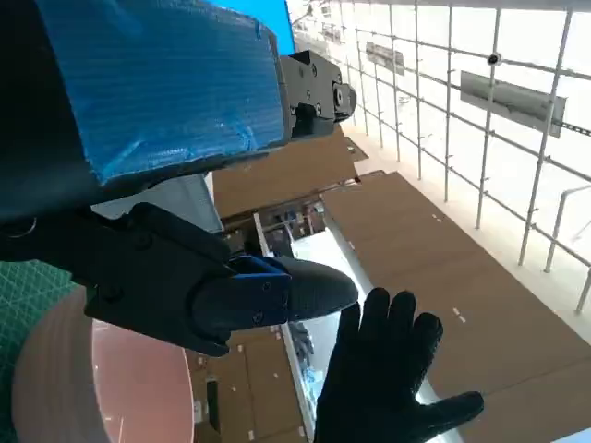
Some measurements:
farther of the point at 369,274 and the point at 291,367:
The point at 369,274.
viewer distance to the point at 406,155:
4.75 m.
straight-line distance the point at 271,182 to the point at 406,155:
1.90 m.
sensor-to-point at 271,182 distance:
4.10 m.
